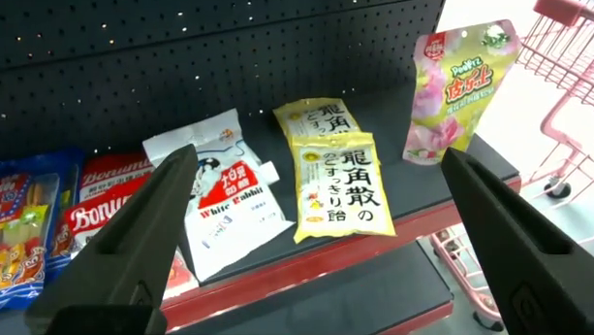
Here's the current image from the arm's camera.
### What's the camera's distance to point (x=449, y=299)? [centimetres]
75.9

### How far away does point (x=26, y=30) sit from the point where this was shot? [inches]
15.5

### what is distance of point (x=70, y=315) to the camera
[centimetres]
6.2

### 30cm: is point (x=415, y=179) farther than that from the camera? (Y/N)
Y

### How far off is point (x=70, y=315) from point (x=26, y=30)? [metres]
0.482

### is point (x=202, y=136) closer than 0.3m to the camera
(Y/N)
N

